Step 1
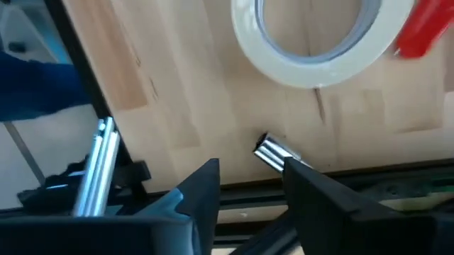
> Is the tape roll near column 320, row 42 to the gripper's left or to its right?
Right.
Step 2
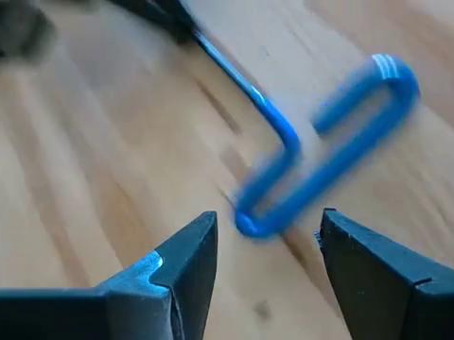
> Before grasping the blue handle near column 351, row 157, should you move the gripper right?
Yep.
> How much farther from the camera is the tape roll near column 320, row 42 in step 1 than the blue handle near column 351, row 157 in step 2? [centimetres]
5.2 cm.
